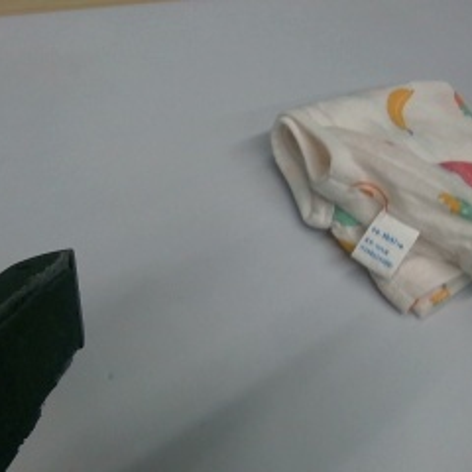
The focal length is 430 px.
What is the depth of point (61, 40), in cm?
27.3
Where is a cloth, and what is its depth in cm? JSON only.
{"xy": [425, 191], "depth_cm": 19.6}
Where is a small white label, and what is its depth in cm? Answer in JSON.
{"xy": [386, 242], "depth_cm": 19.6}
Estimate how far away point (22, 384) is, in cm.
6.5
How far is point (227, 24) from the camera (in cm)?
33.0
